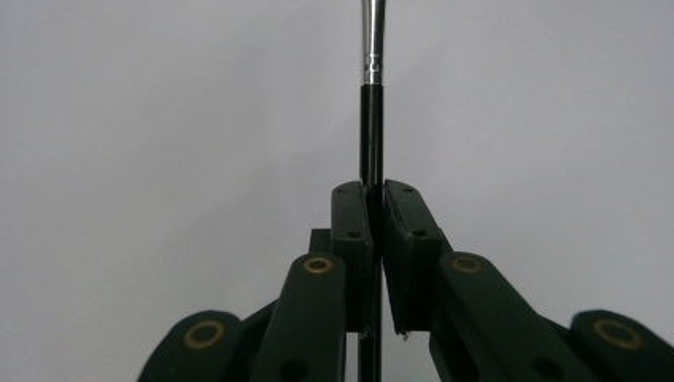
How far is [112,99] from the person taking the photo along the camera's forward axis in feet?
0.594

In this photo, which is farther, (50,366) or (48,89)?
(48,89)

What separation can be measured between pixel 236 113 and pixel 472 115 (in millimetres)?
123

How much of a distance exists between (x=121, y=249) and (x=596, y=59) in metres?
0.265

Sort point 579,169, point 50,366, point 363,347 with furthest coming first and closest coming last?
point 579,169, point 50,366, point 363,347

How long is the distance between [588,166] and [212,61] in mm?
204

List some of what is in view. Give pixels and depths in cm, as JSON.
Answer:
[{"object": "thin black brush", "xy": [371, 120], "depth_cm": 9.2}]

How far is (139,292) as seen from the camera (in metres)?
0.154

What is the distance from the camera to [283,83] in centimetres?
18.4

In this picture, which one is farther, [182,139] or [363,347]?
[182,139]

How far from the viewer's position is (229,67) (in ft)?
0.613

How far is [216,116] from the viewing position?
0.586 feet

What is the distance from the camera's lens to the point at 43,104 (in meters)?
0.180

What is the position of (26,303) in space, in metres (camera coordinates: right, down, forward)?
(-0.138, 0.050, 0.152)

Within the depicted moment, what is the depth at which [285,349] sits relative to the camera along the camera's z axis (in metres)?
0.050

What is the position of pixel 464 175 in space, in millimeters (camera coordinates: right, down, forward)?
(63, -7, 170)

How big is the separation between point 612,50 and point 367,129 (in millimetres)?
187

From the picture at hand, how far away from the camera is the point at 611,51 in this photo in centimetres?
19.1
